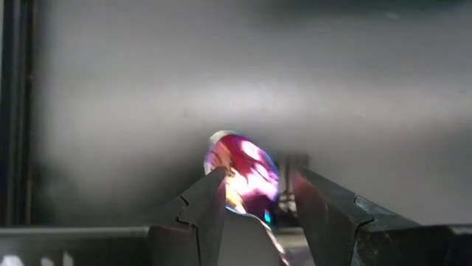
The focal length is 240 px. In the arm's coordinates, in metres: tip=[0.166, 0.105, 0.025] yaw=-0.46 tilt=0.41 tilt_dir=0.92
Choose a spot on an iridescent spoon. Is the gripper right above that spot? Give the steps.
Iridescent spoon: at (243, 174)
Going straight down, the gripper lands at: (254, 173)
Error right in the picture ≈ -0.006 m
Error up in the picture ≈ 0.000 m
Picture right, in the arm's axes = (cos(yaw), sin(yaw)) = (cos(-0.46), sin(-0.46)) = (0.896, -0.444)
Picture up, in the arm's axes = (-sin(yaw), cos(yaw)) = (0.444, 0.896)
Move = error right * picture right + error up * picture up = -0.006 * (0.896, -0.444) + 0.000 * (0.444, 0.896) = (-0.005, 0.003) m
New position = tip + move = (0.166, 0.105) + (-0.005, 0.003) = (0.161, 0.108) m
Distance to move = sqrt((-0.005)^2 + 0.003^2) = 0.006 m
Lined up (within 0.02 m)? 0.006 < 0.02, so yes
